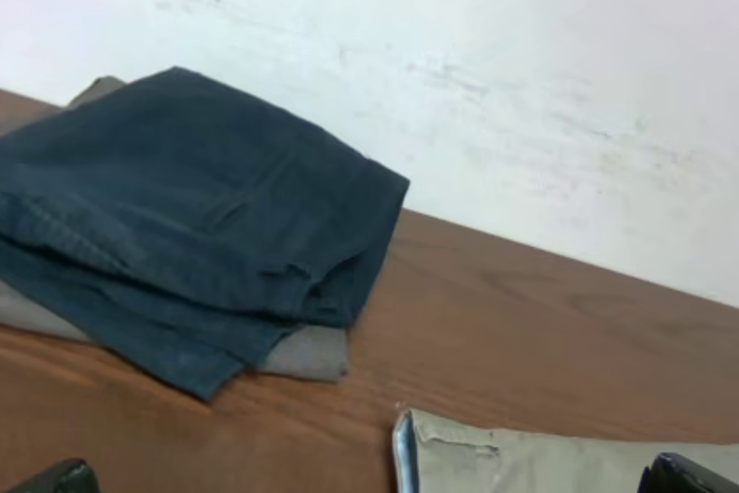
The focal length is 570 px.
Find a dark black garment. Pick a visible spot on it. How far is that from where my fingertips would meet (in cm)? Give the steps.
Where the fingertips would meet: at (366, 487), depth ~ 9.5 cm
Dark black garment: at (175, 212), depth ~ 39.5 cm
Ahead = object depth - fingertip depth = 39.5 - 9.5 = 30.0 cm
Right of the fingertips ~ -13.5 cm
Down from the fingertips ~ -8.4 cm
Total distance = sqrt(ahead**2 + right**2 + down**2) = sqrt(30.0**2 + (-13.5)**2 + (-8.4)**2) = 34.0 cm
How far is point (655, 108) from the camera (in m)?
0.559
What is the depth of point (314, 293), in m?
0.374
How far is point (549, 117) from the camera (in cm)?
56.6
